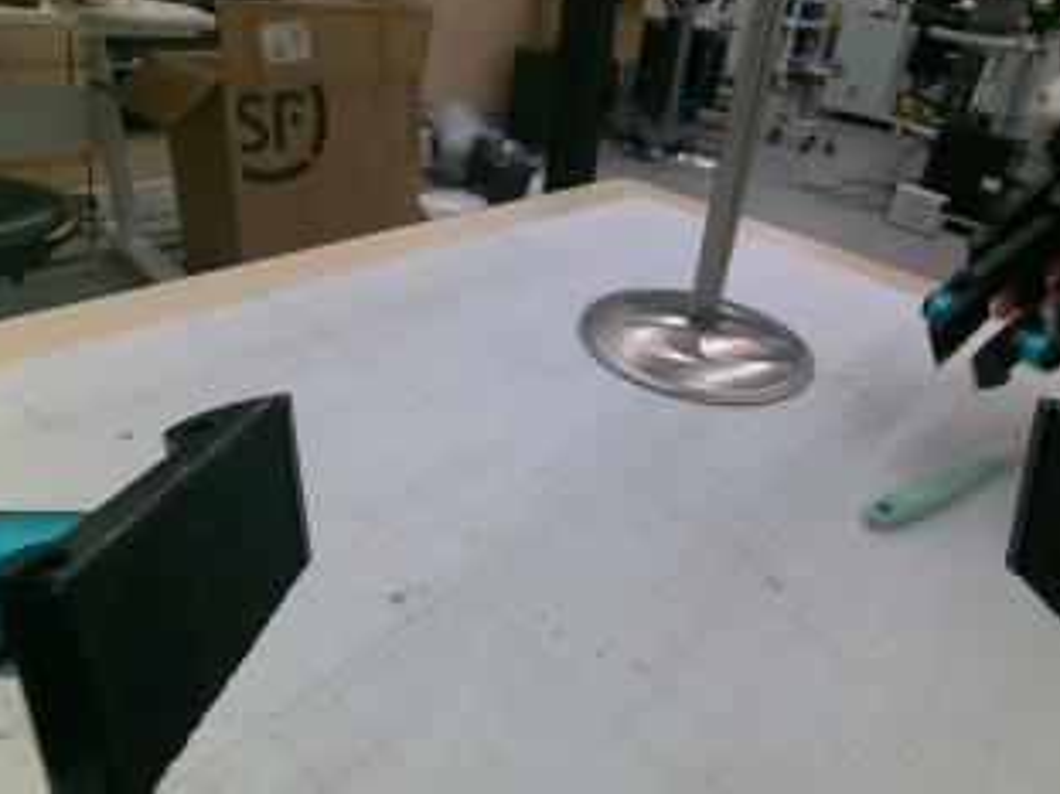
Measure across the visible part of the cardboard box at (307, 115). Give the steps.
Actual size: about 57.6 cm
Endpoints: (169, 146), (419, 91)
Size in the image = sqrt((419 - 169)^2 + (146 - 91)^2) = 256 px
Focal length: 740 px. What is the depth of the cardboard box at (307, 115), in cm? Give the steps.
Depth = focal length * actual size / size in the image = 740 * 57.6 / 256 = 166.5 cm
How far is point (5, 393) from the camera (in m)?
0.339
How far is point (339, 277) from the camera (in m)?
0.497
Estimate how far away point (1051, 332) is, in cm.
33.8
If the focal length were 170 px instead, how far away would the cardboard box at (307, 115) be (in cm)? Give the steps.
Depth = focal length * actual size / size in the image = 170 * 57.6 / 256 = 38.2 cm
